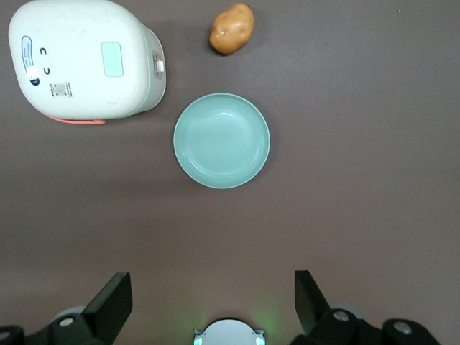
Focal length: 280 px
With the gripper as reference, the pale green button located at (112, 60) sits to the left.
Lining up the fingers on the potato located at (232, 29) means moving them 0.6 centimeters right and 26.1 centimeters up.
From the lens, the potato located at (232, 29) is about 48.2 centimeters away.
The end-effector-frame vertical offset from the gripper line to the pale green button located at (112, 60) comes out to 17.7 centimeters up.
The distance from the fingertips to the pale green plate located at (221, 132) is 44.8 centimeters.
